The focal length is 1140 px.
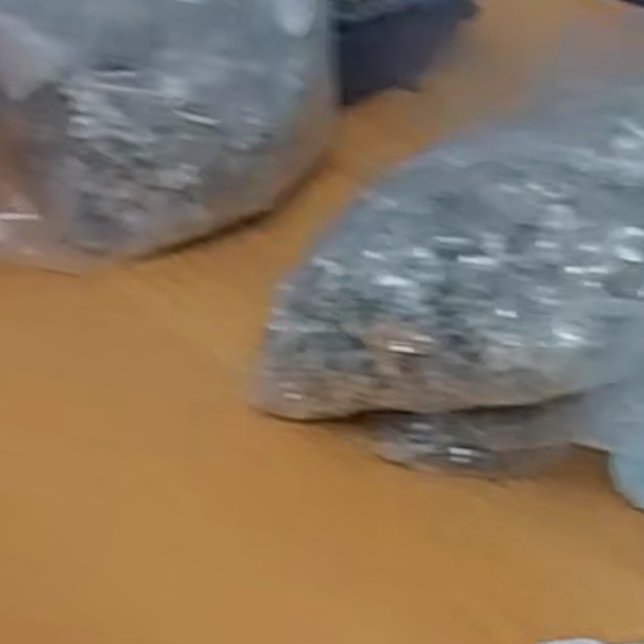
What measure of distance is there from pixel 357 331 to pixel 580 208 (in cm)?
10.3

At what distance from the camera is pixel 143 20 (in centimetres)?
55.4

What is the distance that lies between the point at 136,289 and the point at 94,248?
1.33 inches

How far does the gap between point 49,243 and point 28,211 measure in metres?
0.022

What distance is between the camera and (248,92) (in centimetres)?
56.7

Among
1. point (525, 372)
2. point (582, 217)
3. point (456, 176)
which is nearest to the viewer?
point (525, 372)

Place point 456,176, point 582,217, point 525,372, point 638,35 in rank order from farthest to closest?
point 638,35
point 456,176
point 582,217
point 525,372

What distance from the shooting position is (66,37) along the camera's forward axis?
0.553 meters

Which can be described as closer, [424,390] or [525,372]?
[525,372]

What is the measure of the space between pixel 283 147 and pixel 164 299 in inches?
3.91

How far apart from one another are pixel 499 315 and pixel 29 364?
0.222 metres

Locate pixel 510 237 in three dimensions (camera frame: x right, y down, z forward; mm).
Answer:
(74, -33, 450)

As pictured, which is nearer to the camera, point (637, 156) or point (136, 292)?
point (637, 156)

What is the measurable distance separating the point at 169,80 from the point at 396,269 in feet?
0.566

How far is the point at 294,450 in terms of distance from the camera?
0.540 m

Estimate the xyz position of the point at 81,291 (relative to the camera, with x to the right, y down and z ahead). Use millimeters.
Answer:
(-120, -15, 572)

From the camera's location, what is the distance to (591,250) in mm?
448

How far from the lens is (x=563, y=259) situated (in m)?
0.445

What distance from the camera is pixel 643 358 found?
47.0 cm

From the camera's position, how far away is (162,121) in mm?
566

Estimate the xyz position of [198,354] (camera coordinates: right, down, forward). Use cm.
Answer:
(-6.2, 1.6, 56.9)

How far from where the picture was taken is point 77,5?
55.0 centimetres

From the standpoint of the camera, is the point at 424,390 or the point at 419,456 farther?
the point at 419,456
